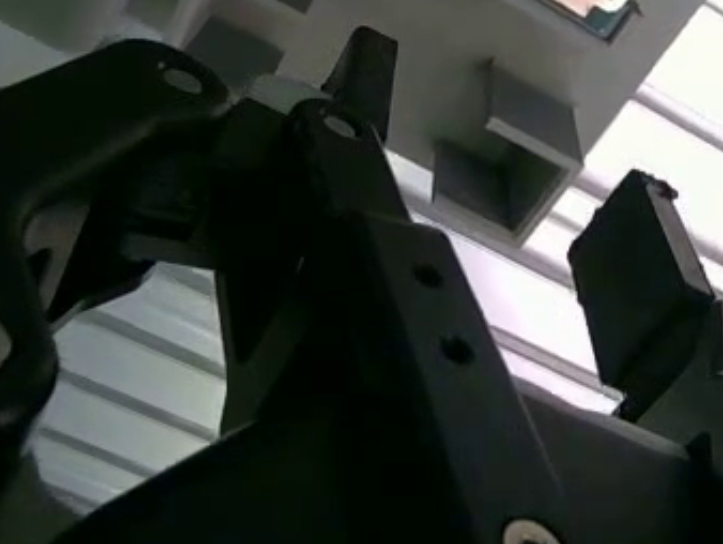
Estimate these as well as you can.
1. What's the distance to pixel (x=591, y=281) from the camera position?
about 5.7 in
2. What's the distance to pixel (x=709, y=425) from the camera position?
about 3.7 in
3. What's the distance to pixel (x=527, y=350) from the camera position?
about 13.9 in
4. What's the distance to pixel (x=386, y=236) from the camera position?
about 3.5 in
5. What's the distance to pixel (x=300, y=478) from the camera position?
about 2.9 in
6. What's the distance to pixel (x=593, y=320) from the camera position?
about 5.5 in
